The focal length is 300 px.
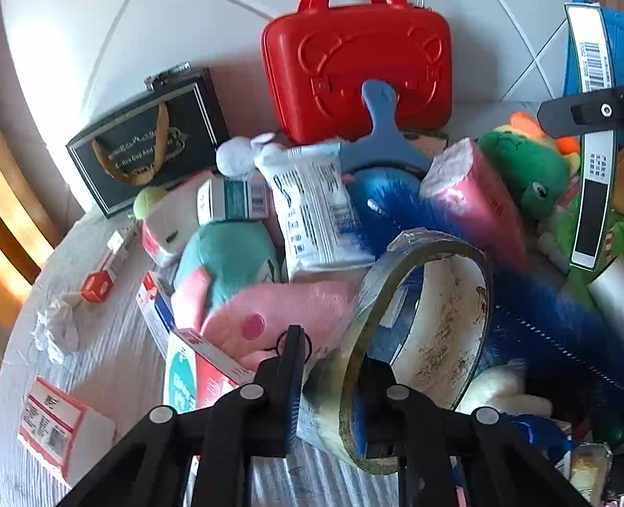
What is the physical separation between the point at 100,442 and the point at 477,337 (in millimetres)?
314

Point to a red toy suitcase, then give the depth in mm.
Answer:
[356, 56], 346 mm

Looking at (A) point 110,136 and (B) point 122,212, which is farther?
(B) point 122,212

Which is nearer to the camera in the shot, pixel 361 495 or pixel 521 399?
pixel 521 399

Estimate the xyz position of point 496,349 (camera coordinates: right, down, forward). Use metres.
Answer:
(0.127, 0.066, 0.168)

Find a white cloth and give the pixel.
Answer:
[60, 326]

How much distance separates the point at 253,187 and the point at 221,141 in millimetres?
255

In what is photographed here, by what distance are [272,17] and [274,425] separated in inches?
23.40

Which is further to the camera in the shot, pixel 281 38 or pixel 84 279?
pixel 84 279

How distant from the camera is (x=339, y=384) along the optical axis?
87mm

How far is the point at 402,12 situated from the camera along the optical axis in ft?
1.030

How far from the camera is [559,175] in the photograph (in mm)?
225

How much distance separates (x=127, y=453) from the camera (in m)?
0.049

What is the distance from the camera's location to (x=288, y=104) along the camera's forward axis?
394 millimetres

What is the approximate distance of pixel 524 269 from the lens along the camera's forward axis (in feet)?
0.699

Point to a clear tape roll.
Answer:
(424, 320)

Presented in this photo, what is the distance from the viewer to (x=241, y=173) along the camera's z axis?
451mm

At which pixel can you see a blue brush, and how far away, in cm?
[382, 132], 31.8 cm

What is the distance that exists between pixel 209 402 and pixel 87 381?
225mm

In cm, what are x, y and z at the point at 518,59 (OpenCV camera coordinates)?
(54.9, -53.1, 51.7)

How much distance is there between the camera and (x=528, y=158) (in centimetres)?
23.8

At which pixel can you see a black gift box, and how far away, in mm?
(149, 147), 420 mm
